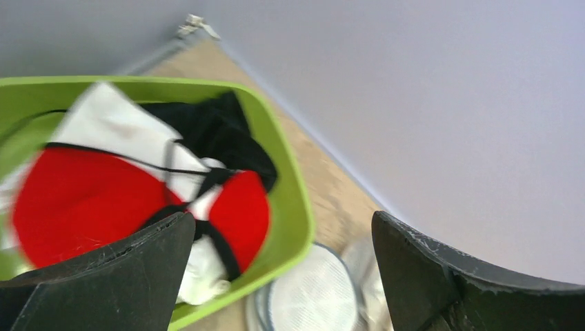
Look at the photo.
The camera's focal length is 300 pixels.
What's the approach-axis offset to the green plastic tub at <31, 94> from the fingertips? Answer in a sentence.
The remaining forward travel before the fingers are even with the green plastic tub at <31, 94> is 17.0 cm.
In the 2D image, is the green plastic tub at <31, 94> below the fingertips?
No.
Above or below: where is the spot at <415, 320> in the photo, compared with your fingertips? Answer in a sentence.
The spot at <415, 320> appears below the fingertips in the photo.
